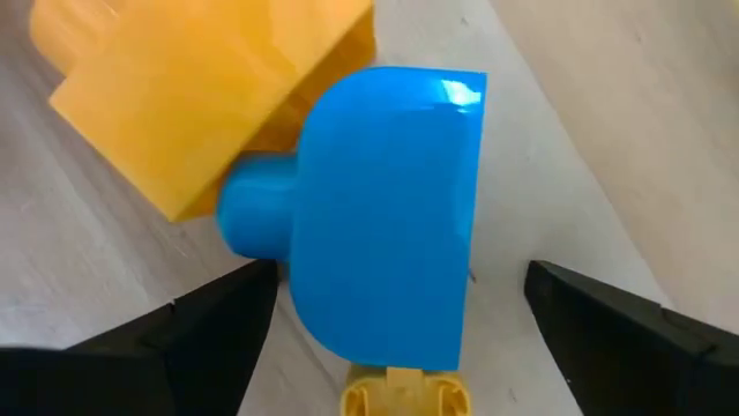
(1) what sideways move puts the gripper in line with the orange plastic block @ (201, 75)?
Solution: The left/right gap between the gripper fingers and the orange plastic block @ (201, 75) measures 4.3 cm left.
